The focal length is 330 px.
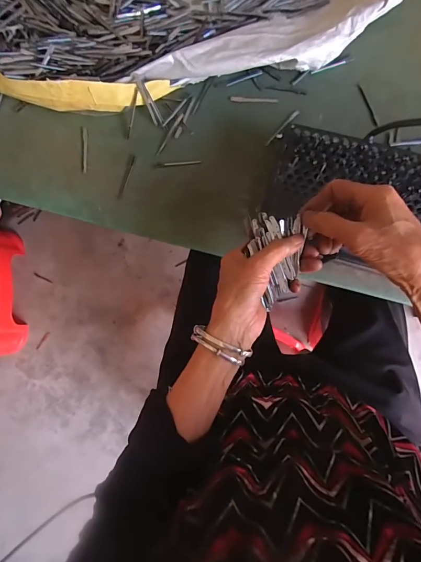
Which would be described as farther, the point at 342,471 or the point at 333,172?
the point at 333,172

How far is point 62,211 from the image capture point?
0.453 m

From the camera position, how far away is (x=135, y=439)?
33.6 cm

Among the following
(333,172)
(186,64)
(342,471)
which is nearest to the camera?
(342,471)

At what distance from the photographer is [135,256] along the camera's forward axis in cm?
106.8

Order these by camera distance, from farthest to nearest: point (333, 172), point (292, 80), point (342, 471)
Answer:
1. point (292, 80)
2. point (333, 172)
3. point (342, 471)

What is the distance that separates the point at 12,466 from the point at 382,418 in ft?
3.615

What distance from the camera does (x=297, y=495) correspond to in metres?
0.263

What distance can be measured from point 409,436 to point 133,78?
60.5 centimetres

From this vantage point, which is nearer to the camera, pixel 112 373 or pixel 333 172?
pixel 333 172

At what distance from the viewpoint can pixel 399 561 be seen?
8.26 inches

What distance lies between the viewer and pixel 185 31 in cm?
46.0

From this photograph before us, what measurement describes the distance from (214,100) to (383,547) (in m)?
0.511

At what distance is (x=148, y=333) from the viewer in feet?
3.559

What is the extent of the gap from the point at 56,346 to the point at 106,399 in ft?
0.771

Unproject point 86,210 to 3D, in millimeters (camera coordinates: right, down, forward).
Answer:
(-178, -100, 457)

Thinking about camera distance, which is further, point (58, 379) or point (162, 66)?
point (58, 379)

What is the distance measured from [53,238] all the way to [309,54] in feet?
2.938

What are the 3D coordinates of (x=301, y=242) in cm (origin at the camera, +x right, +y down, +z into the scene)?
(9.3, -4.0, 34.3)

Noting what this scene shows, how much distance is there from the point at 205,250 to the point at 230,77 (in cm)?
25.6

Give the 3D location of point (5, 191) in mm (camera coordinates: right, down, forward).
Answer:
(-292, -127, 451)

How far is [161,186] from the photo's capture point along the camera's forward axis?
46.7 centimetres

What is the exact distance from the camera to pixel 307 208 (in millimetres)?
349
